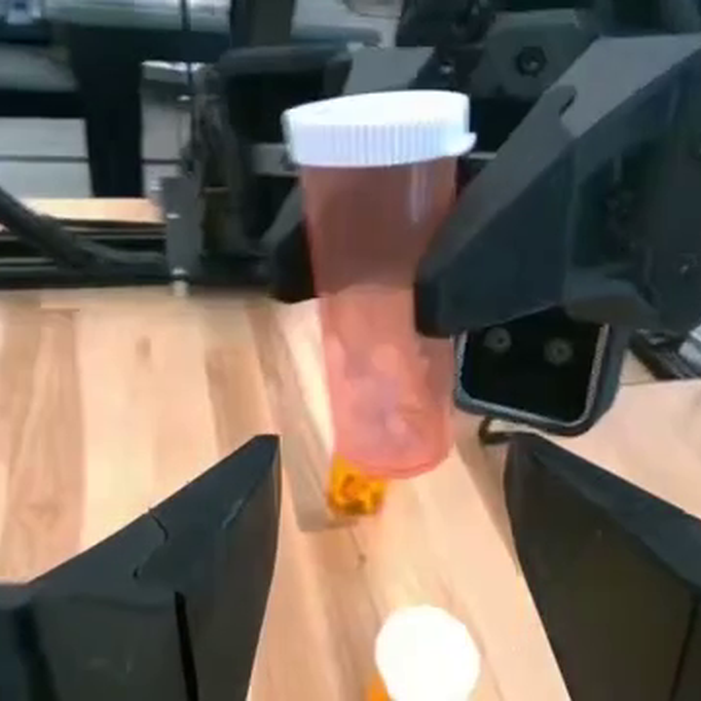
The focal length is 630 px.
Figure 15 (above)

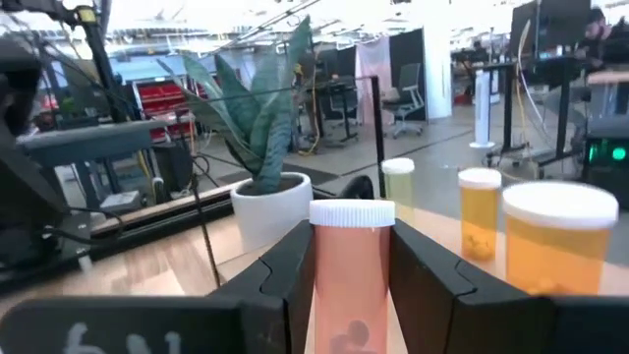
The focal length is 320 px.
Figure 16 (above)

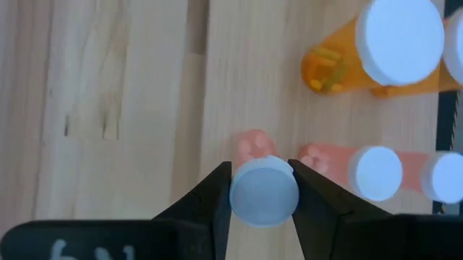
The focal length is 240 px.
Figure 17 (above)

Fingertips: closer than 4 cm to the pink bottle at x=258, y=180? yes
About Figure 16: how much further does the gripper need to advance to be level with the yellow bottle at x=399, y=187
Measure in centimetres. 16 cm
